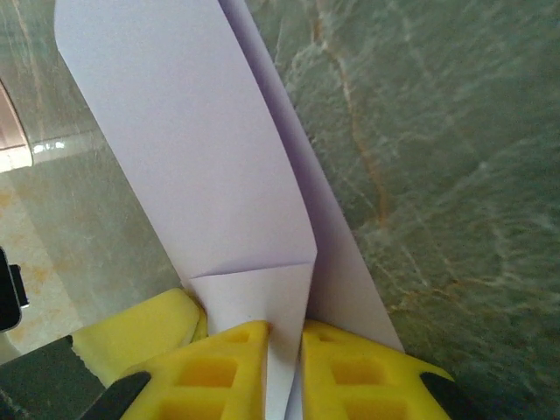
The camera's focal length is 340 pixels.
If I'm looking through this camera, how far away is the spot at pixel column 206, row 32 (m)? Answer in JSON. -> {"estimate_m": 0.076}
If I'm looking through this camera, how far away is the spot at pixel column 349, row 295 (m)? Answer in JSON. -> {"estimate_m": 0.076}
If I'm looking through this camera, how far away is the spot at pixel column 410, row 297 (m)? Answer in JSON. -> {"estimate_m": 0.064}
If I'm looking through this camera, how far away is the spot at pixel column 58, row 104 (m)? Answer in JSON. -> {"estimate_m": 0.184}
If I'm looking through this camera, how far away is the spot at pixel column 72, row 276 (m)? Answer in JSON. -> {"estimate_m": 0.415}
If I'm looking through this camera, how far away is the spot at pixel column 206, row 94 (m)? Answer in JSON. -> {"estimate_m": 0.085}
